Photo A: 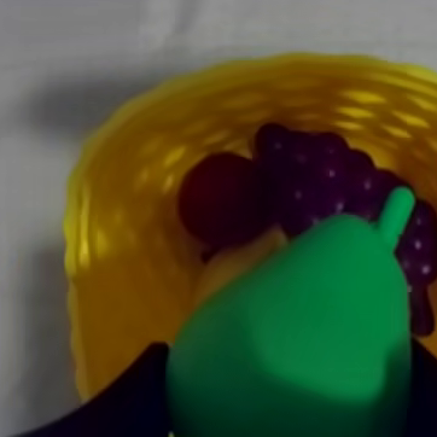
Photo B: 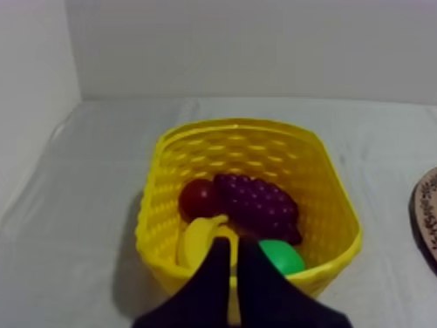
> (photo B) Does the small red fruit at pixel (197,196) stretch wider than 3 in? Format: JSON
{"answer": false}
